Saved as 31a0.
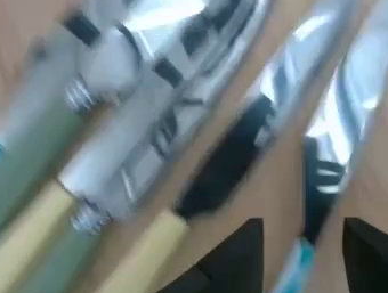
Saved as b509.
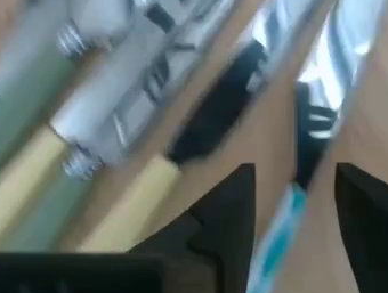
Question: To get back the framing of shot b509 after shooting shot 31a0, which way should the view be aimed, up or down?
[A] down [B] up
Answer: [A]

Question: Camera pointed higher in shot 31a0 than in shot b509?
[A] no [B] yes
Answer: [B]

